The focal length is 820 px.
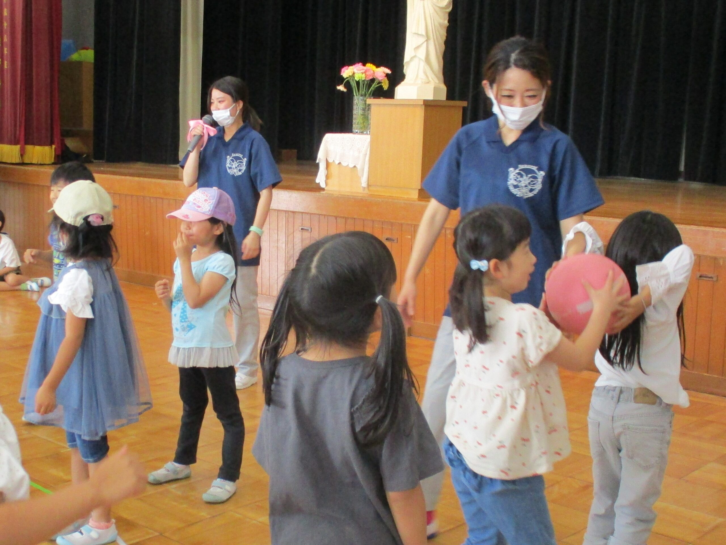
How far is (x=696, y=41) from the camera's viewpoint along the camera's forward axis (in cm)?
773

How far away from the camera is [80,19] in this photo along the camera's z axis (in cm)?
906

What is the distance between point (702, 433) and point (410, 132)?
7.69 feet

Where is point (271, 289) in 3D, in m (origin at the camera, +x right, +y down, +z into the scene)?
(-0.59, 0.11, 5.28)

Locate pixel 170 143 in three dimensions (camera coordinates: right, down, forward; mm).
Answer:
(-2036, -1365, 8719)

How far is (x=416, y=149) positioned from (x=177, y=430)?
7.48 ft

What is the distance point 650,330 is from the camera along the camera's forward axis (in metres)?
1.75

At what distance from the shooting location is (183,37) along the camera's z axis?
8.86m

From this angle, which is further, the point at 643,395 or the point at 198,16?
the point at 198,16

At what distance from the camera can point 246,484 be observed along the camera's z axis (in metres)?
2.62

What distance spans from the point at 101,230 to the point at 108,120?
6950mm

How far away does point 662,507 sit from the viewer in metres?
2.50

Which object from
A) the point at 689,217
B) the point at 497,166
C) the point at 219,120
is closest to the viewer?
the point at 497,166

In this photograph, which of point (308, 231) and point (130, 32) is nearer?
point (308, 231)

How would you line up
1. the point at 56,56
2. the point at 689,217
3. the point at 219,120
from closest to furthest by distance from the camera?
1. the point at 219,120
2. the point at 689,217
3. the point at 56,56

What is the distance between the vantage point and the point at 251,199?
11.8 feet

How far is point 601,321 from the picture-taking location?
5.01 feet

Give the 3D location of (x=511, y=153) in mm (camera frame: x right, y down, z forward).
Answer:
(371, -297, 2055)

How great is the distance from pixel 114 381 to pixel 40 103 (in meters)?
6.32

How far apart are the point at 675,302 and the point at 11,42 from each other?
735cm

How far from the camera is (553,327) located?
1.52m

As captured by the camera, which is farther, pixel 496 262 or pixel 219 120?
pixel 219 120

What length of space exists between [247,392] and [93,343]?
1.43m
